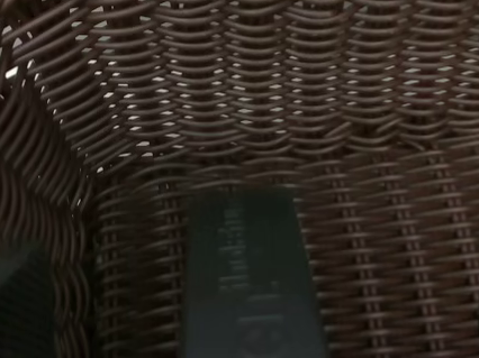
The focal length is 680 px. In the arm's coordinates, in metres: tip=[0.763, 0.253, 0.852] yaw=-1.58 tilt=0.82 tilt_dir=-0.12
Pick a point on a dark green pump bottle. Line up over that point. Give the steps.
Dark green pump bottle: at (243, 274)
Where the gripper would land: (239, 291)
Gap right in the picture ≈ 0.001 m
Gap up in the picture ≈ 0.005 m
Picture right, in the arm's axes = (cos(yaw), sin(yaw)) = (cos(-1.58), sin(-1.58)) = (-0.009, -1.000)
Picture up, in the arm's axes = (-sin(yaw), cos(yaw)) = (1.000, -0.009)
Move = gap right · picture right + gap up · picture up = 0.001 · (-0.009, -1.000) + 0.005 · (1.000, -0.009) = (0.005, -0.001) m
Goal = tip + move = (0.763, 0.253) + (0.005, -0.001) = (0.768, 0.252) m
Length of the move = √(0.005² + (-0.001)²) = 0.005 m
Lined up before the move (within 0.02 m)? 0.005 < 0.02, so yes
